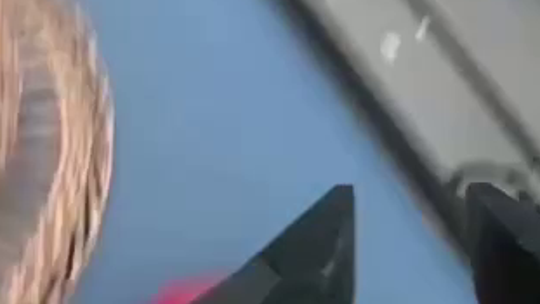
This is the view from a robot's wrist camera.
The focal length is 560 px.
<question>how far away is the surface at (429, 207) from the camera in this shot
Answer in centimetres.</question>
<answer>Estimated at 43.7 centimetres.</answer>
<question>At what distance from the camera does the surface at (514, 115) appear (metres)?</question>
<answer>Estimated at 1.731 metres.</answer>
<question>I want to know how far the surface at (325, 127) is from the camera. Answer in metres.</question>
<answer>The surface at (325, 127) sits about 0.439 metres away.</answer>
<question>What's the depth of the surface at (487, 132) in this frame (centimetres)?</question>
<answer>166.0 centimetres or so.</answer>
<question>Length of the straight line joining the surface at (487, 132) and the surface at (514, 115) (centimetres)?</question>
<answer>About 15.6 centimetres, straight-line.</answer>
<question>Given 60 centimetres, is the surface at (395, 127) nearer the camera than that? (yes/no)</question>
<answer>yes</answer>
